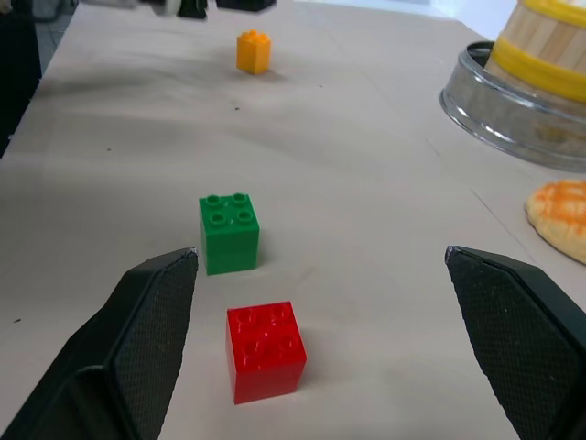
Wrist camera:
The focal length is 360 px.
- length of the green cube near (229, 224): 4.6 cm
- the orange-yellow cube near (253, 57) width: 3.8 cm
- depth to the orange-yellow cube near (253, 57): 41.8 cm
